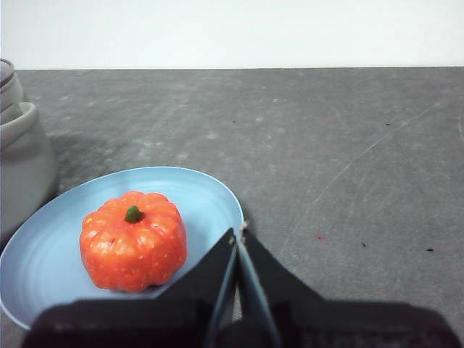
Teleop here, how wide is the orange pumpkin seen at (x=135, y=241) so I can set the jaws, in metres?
0.075

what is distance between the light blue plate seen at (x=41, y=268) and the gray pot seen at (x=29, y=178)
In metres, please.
0.079

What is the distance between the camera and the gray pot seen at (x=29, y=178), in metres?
0.291

